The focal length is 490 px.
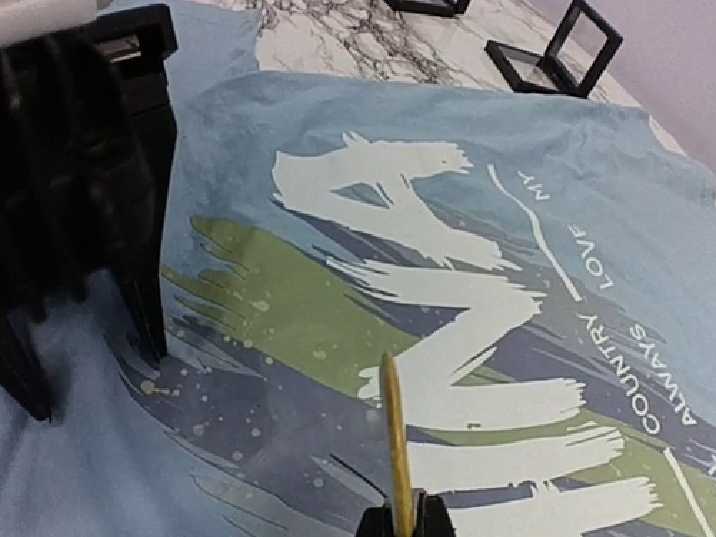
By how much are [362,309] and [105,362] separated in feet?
0.329

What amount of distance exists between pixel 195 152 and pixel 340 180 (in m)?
0.071

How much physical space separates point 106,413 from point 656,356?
0.263m

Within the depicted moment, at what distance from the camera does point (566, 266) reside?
0.252 m

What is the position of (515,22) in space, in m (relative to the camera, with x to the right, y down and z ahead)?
(0.173, -0.278, 0.486)

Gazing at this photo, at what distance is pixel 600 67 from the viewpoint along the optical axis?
0.355 m

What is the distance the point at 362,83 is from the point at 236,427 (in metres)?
0.222

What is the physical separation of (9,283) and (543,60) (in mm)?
475

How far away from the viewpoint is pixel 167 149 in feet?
0.383

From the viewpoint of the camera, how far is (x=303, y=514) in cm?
14.2

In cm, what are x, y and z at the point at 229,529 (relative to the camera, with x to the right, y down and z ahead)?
(-4.0, 7.9, 13.3)

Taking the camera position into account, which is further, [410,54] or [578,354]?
[410,54]

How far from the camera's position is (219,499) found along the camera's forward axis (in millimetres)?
137

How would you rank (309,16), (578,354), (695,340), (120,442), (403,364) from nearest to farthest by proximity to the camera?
(120,442), (403,364), (578,354), (695,340), (309,16)

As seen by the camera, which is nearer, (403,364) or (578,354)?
(403,364)

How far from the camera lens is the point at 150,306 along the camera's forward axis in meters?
0.141

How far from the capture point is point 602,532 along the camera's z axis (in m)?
0.164

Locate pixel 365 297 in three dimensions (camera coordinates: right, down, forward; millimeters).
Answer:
(3, 12, 200)

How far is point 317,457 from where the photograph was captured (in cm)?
15.5

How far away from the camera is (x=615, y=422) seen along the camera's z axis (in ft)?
0.656

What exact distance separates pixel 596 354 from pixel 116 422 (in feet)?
0.692

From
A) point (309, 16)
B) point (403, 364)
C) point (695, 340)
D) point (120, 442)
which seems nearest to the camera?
point (120, 442)

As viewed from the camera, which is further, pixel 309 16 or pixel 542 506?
pixel 309 16
